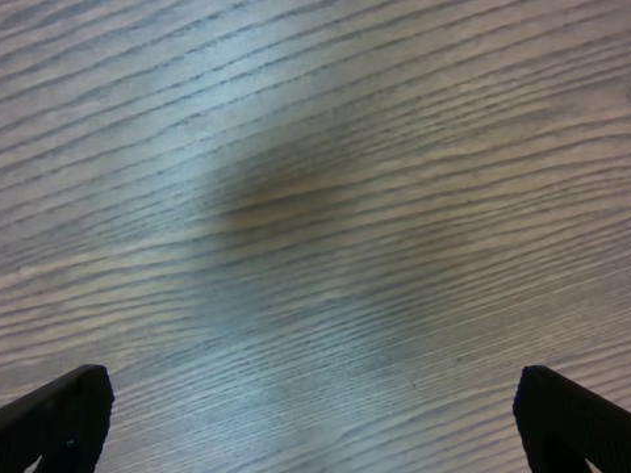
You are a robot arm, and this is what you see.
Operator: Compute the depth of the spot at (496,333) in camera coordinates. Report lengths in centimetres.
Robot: That's 27.5 cm.
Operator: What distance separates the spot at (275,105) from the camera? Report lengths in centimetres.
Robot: About 22.2 cm.
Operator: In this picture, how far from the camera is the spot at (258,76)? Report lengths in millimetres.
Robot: It's about 217 mm away.
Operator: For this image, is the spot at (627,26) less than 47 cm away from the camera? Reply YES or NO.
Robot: YES.
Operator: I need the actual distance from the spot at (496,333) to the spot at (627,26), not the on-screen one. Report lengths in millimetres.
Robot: They're about 189 mm apart.
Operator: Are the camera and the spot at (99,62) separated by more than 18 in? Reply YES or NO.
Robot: NO.
